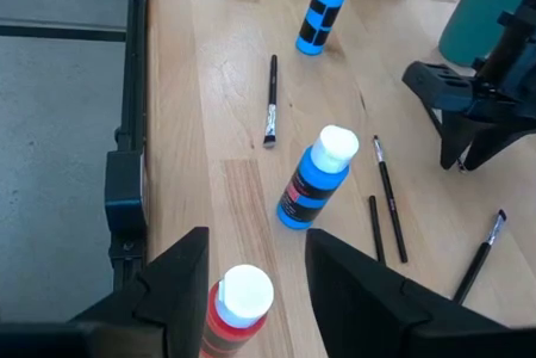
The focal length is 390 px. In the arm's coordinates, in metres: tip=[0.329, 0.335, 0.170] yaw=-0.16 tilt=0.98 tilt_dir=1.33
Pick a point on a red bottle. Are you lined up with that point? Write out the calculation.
Red bottle: at (237, 309)
Going straight down, the gripper lands at: (220, 340)
Gap right in the picture ≈ 0.005 m
Gap up in the picture ≈ 0.008 m
Picture right, in the arm's axes = (cos(yaw), sin(yaw)) = (cos(-0.16), sin(-0.16)) = (0.987, -0.159)
Picture up, in the arm's axes = (-sin(yaw), cos(yaw)) = (0.159, 0.987)
Move = gap right × picture right + gap up × picture up = 0.005 × (0.987, -0.159) + 0.008 × (0.159, 0.987) = (0.006, 0.007) m
New position = tip + move = (0.329, 0.335) + (0.006, 0.007) = (0.335, 0.342) m
Length of the move = √(0.006² + 0.007²) = 0.009 m
Lined up (within 0.02 m)? 0.009 < 0.02, so yes
